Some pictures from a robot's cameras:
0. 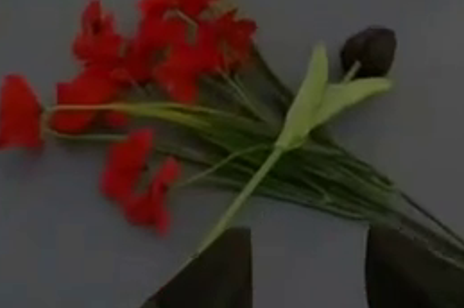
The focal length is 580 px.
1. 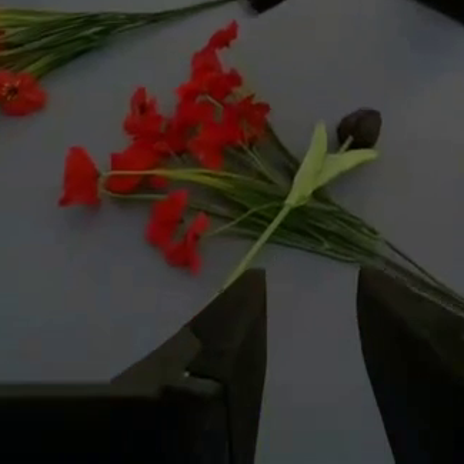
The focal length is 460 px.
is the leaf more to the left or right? right
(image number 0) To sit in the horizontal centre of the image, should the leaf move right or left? left
